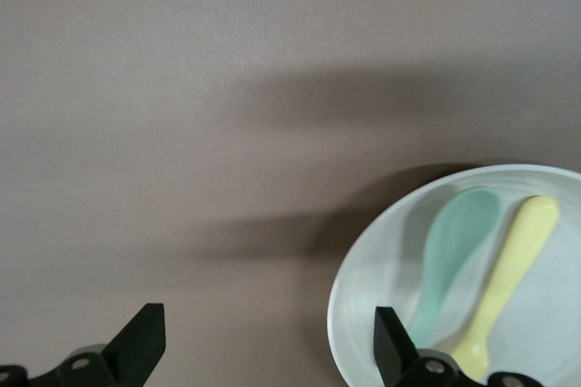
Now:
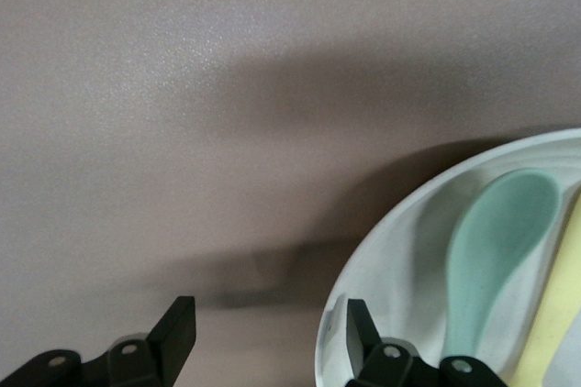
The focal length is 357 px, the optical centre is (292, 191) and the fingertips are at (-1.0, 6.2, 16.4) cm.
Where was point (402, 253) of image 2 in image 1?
[395, 236]
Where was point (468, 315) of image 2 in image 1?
[437, 284]
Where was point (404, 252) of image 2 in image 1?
[397, 236]
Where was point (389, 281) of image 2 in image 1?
[384, 257]
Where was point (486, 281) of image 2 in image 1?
[451, 262]
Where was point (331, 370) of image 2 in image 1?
[338, 317]
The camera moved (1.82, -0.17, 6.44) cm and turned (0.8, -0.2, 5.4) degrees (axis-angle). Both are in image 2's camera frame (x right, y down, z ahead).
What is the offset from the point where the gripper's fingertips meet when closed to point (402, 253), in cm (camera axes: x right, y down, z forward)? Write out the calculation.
Same point in image 1: (395, 236)
Lens distortion: small
Corrected for the turn = (395, 236) rotated by (-0.8, 0.2, -5.4) degrees = (401, 231)
Parallax in y = 231 - 253 = -22 px
Pixels from centre = 231 - 191 = 40 px
Depth = (focal length · move down - pixels from centre · move ahead) / parallax = (357 · (-0.17) - 40 · 6.44) / (-22) = (-60.69 - 257.6) / (-22) = -318.29 / (-22) = 14.5 cm
Right of the camera = (x - centre x) · depth / focal length = (402 - 292) · 14.5 / 357 = 4.5 cm
Down from the camera = (y - centre y) · depth / focal length = (253 - 191) · 14.5 / 357 = 2.5 cm
Offset = (right, down, depth) - fingertips = (4.5, 2.5, 14.5) - (-1.0, 6.2, 16.4) = (5.5, -3.7, -1.9) cm
Would closing now pinch that exact spot? no
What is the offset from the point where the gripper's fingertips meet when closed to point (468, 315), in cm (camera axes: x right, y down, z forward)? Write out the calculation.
Same point in image 1: (437, 284)
Lens distortion: small
Corrected for the turn = (437, 284) rotated by (-0.8, 0.2, -5.4) degrees = (447, 275)
Parallax in y = 275 - 315 = -40 px
Pixels from centre = 275 - 191 = 84 px
Depth = (focal length · move down - pixels from centre · move ahead) / parallax = (357 · (-0.17) - 84 · 6.44) / (-40) = (-60.69 - 540.96) / (-40) = -601.65 / (-40) = 15.0 cm
Right of the camera = (x - centre x) · depth / focal length = (468 - 292) · 15.0 / 357 = 7.4 cm
Down from the camera = (y - centre y) · depth / focal length = (315 - 191) · 15.0 / 357 = 5.2 cm
Offset = (right, down, depth) - fingertips = (7.4, 5.2, 15.0) - (-1.0, 6.2, 16.4) = (8.4, -1.0, -1.4) cm
Would closing now pinch that exact spot? no
